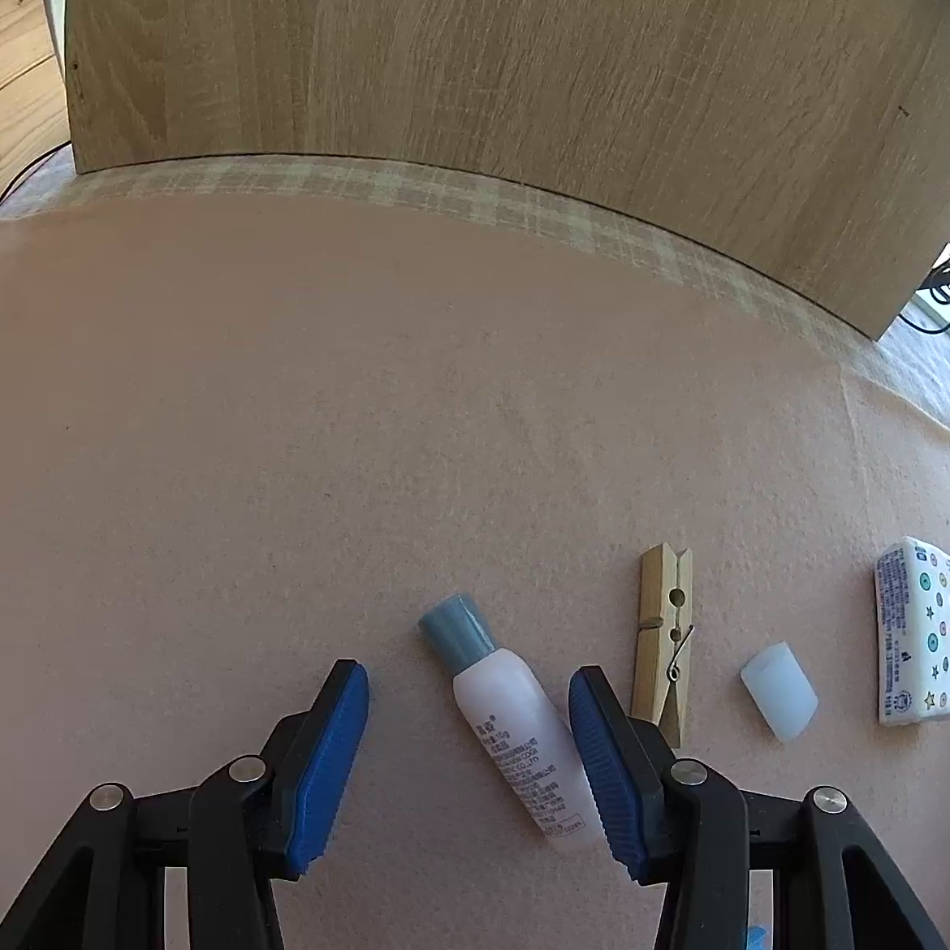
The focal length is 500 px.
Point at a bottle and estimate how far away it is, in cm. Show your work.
Position in the image: (516, 731)
Opposite edges: (481, 745), (551, 700)
Apparent size = √((551 − 481)² + (745 − 700)²) = 83 px
Actual size ≈ 2.0 cm
Distance from the camera = focal length × actual size / apparent size = 500 × 2.0 / 83 = 12.0 cm
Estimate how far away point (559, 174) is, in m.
0.204
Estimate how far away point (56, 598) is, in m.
0.114
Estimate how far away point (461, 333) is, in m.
0.168
